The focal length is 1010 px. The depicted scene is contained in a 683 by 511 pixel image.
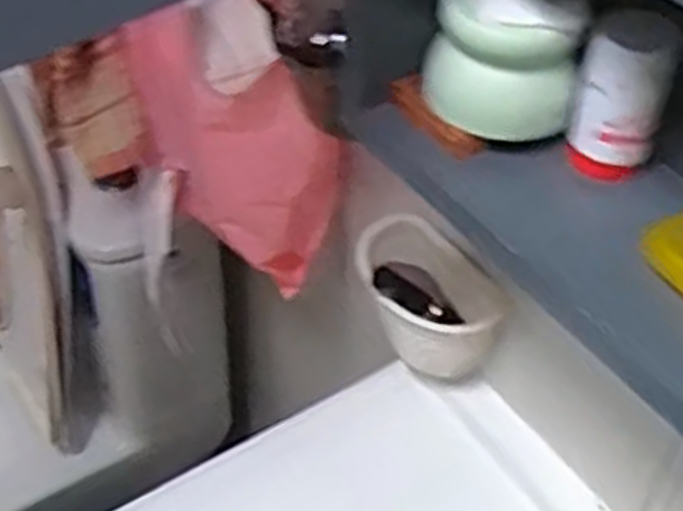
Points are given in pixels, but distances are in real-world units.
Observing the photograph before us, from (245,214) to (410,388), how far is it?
0.618ft

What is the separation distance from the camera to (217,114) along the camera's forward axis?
0.760 meters

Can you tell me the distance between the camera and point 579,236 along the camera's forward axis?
0.493 meters

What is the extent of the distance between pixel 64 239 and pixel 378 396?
0.410 m

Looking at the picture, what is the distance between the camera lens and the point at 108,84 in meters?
0.800

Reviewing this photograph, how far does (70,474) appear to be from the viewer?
127.1 centimetres

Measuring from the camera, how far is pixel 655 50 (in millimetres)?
465

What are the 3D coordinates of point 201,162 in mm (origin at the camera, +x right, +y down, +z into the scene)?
(-112, -74, 794)

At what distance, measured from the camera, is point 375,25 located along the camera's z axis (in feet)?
1.827

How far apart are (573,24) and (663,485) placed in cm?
37.4

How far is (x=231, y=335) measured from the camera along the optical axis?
1.223 m

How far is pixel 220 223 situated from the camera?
0.821 m

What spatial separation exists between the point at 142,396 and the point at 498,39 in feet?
2.886

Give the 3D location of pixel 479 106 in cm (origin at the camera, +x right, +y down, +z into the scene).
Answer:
(6.8, -7.4, 51.0)

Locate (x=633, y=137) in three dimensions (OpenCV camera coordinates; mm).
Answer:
(135, -55, 486)

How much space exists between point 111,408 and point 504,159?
85.9 cm

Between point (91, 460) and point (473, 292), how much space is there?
706 millimetres

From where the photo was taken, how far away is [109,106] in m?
0.814
